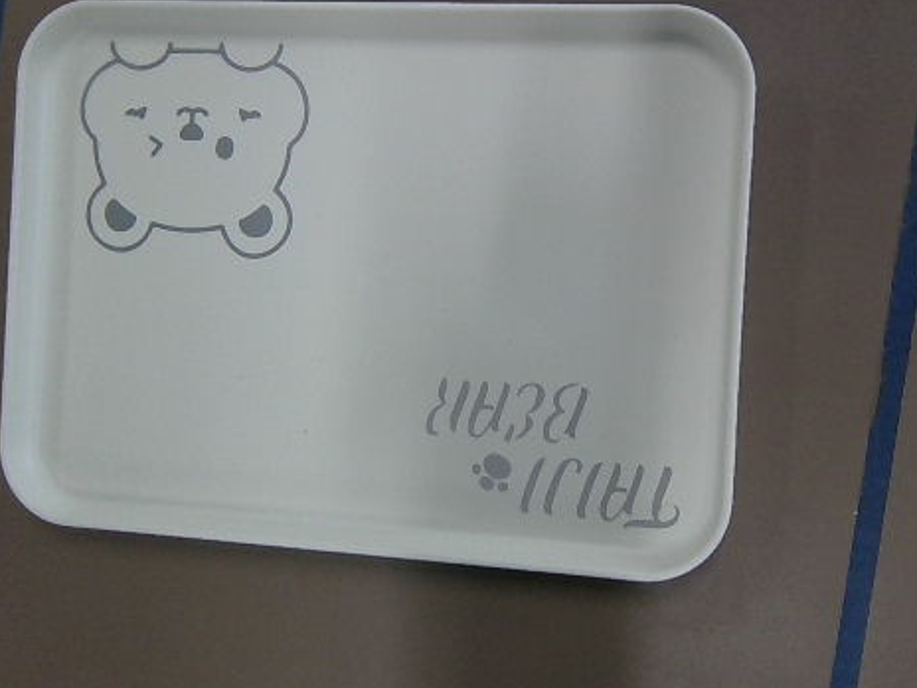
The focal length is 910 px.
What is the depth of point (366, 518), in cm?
37.7
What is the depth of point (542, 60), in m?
0.367
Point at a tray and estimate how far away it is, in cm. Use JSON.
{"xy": [386, 279], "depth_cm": 37.7}
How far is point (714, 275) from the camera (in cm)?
35.8
